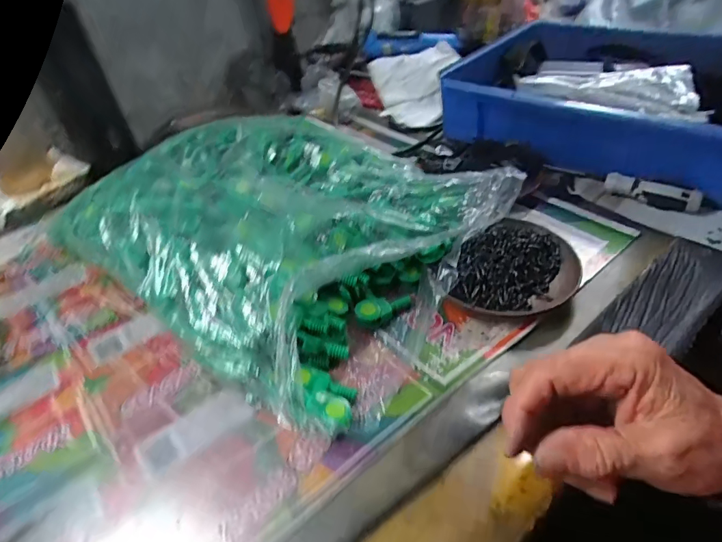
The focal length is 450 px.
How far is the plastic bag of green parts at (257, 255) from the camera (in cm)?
38.1
